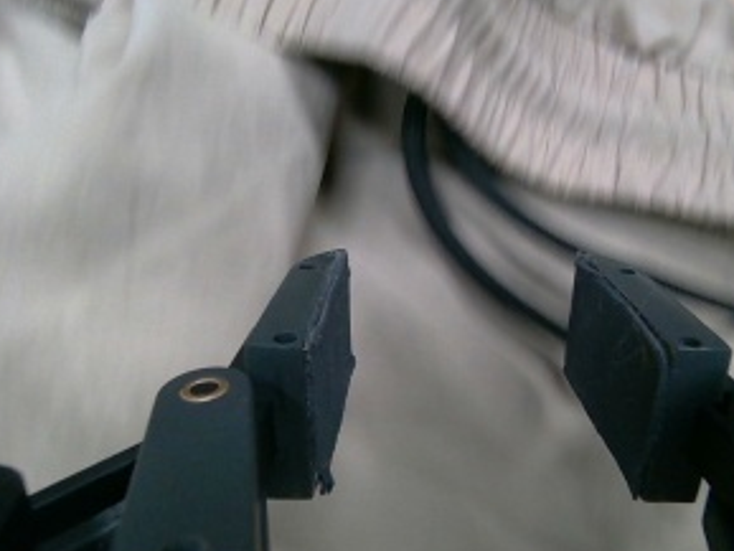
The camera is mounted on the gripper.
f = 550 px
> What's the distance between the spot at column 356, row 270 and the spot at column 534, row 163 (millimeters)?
63 mm.
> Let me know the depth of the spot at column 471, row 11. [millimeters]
177 mm.
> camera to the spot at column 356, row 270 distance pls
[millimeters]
165 mm.
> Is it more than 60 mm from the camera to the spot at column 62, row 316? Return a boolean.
True
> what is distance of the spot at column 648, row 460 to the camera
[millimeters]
74 mm.
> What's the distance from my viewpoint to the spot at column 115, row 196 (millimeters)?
154 mm.
